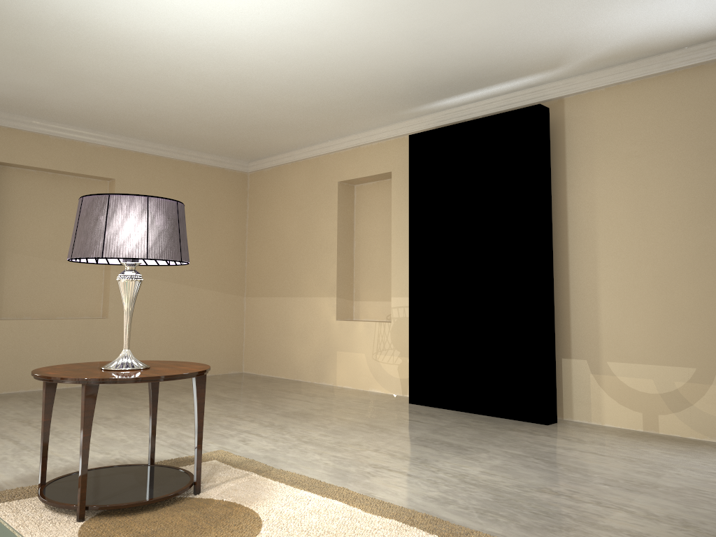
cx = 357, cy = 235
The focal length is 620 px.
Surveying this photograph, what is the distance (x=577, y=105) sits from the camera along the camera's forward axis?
4.33m

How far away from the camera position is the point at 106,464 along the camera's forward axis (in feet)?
9.70

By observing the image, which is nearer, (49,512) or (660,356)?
(49,512)

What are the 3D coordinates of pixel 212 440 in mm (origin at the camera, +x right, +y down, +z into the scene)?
(-823, 1157, 3496)

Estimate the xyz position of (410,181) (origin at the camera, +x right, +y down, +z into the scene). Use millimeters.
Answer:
(421, -435, 5002)

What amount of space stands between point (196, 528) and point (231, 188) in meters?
5.11

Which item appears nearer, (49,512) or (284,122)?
(49,512)

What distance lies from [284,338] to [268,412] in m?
2.00

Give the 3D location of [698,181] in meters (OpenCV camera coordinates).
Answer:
(2.06, -0.33, 3.74)

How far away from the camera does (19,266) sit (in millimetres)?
5447

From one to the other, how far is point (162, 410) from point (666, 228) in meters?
3.60

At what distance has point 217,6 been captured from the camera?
11.0 feet

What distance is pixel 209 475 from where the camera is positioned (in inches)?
108

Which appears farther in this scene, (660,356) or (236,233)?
(236,233)

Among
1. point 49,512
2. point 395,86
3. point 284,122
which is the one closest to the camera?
point 49,512

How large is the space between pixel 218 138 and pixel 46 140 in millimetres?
1519

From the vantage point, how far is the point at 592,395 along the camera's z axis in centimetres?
408

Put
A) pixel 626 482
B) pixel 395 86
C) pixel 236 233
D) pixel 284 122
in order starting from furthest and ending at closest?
pixel 236 233, pixel 284 122, pixel 395 86, pixel 626 482

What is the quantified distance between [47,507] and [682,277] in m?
3.52

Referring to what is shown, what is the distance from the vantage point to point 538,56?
3.99 meters

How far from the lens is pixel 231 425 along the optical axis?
3915 millimetres

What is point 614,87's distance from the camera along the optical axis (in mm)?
4152

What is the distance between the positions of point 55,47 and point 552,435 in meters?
3.89
